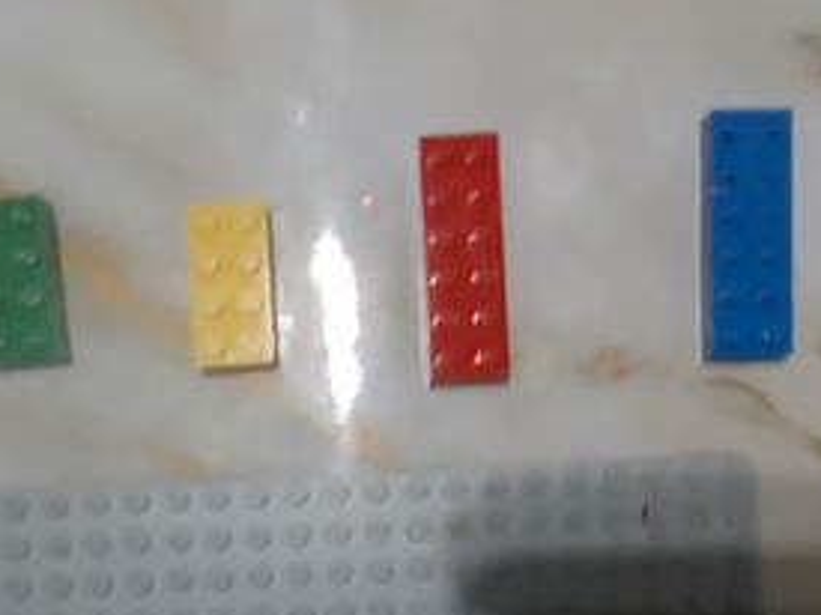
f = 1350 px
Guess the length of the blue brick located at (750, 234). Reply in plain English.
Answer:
49 mm.
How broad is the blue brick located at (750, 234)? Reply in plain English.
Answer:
17 mm
